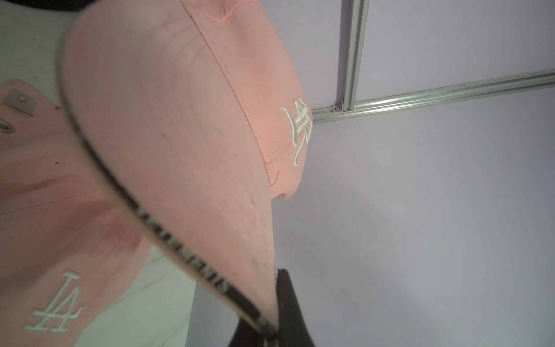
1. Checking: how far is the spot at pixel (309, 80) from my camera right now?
The spot at pixel (309, 80) sits about 545 mm away.
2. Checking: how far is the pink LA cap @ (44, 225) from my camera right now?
The pink LA cap @ (44, 225) sits about 159 mm away.
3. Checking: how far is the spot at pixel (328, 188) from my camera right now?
The spot at pixel (328, 188) sits about 526 mm away.
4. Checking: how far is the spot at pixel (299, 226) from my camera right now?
The spot at pixel (299, 226) sits about 501 mm away.
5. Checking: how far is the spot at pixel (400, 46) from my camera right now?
The spot at pixel (400, 46) sits about 457 mm away.
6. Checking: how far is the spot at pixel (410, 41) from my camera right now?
The spot at pixel (410, 41) sits about 448 mm away.
